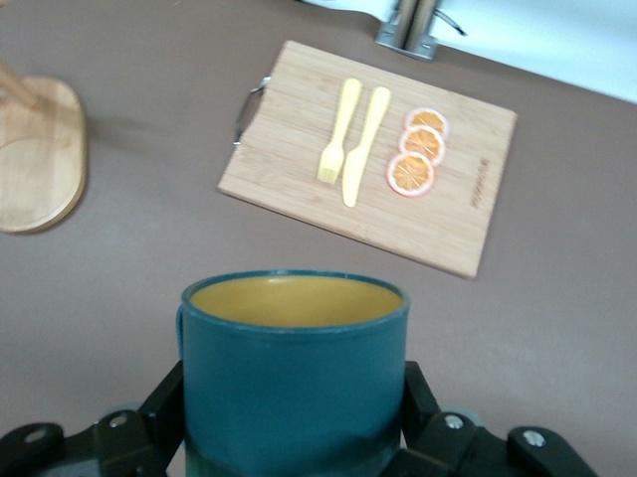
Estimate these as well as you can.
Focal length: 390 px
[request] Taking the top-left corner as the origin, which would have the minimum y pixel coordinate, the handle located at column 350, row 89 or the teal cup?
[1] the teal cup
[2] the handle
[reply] [2] the handle
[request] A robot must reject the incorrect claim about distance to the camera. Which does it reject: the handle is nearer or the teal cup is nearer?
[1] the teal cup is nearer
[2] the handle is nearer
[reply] [2] the handle is nearer
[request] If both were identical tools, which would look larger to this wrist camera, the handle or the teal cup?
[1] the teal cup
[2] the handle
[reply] [1] the teal cup
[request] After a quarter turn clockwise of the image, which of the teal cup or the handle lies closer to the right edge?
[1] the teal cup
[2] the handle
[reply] [2] the handle
